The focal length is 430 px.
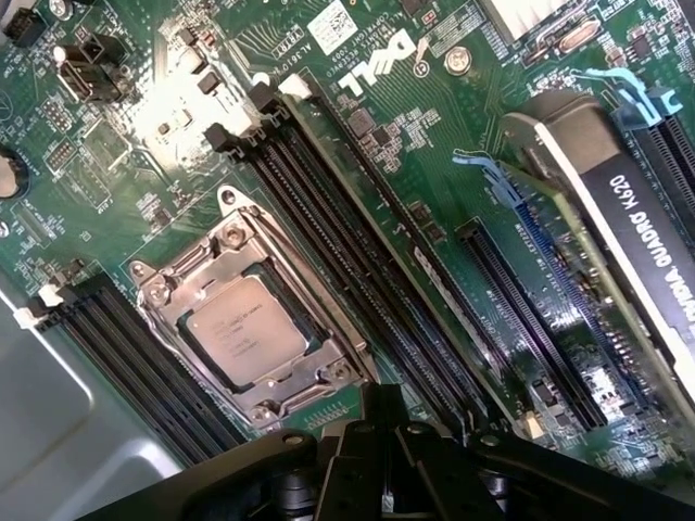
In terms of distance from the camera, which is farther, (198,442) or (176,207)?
(198,442)

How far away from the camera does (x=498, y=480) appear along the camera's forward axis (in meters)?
0.093

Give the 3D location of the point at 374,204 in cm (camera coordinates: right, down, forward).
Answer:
(1.0, -2.1, 15.0)

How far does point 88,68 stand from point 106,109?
0.015 m

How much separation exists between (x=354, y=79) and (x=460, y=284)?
0.081 m

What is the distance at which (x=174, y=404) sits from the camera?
20.2 cm

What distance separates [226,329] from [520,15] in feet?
0.486

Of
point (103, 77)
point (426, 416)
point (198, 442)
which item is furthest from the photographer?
point (198, 442)

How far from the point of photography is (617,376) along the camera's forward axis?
0.157 metres

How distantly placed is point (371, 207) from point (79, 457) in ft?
0.556

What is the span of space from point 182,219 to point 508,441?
0.458ft

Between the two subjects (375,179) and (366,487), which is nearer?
(366,487)

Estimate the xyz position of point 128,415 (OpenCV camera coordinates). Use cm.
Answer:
(-11.0, 7.5, 21.3)

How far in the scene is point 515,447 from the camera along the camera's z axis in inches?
3.79

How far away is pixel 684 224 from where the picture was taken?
13.4 centimetres

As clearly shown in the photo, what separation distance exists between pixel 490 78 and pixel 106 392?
218 mm

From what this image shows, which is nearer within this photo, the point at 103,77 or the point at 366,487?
the point at 366,487

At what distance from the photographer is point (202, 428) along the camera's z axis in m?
0.204

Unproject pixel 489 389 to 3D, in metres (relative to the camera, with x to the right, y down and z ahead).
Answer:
(0.052, 0.045, 0.155)

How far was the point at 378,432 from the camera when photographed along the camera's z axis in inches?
4.18

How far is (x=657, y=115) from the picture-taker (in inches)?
4.50

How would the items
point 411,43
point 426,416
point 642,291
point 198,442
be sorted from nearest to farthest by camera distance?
point 642,291 < point 411,43 < point 426,416 < point 198,442

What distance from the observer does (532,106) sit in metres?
0.087
